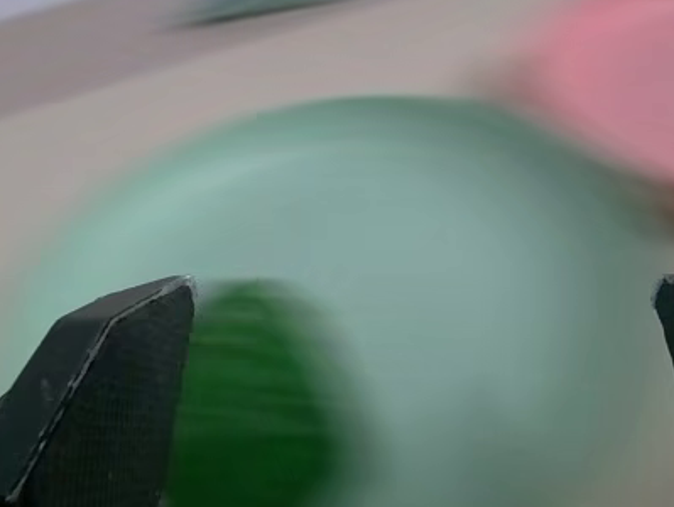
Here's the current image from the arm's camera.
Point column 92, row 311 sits 7.9 cm from the camera.
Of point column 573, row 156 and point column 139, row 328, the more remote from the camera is point column 573, row 156.
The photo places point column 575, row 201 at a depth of 21.1 cm.
